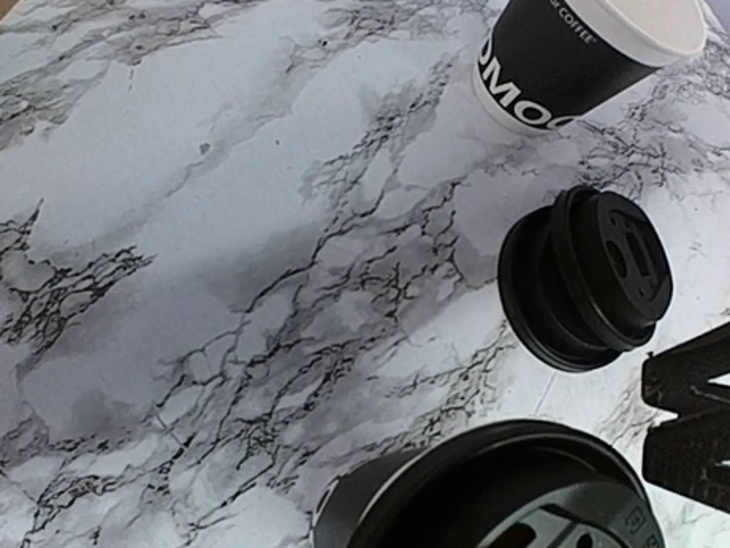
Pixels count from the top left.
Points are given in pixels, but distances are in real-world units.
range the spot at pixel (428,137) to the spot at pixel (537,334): 11 centimeters
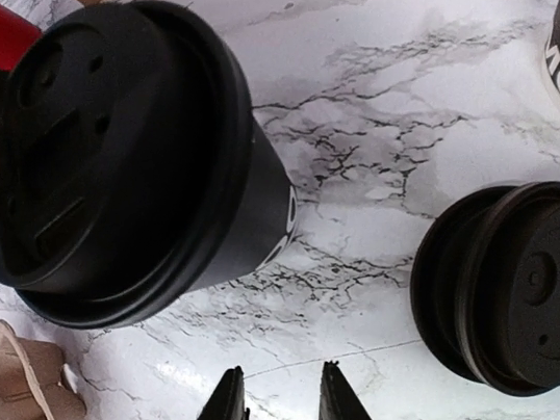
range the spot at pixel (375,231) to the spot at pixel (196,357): 11 centimeters
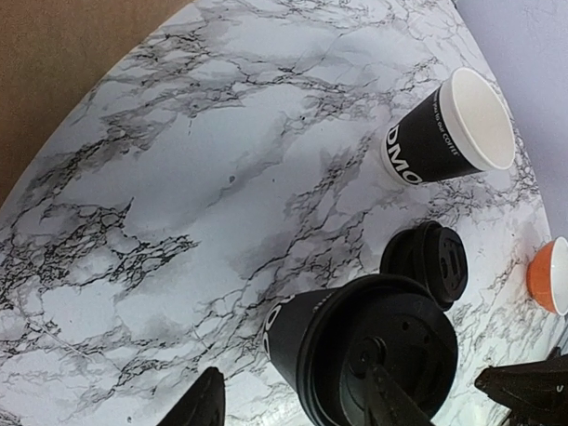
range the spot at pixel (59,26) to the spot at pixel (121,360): 22 centimeters
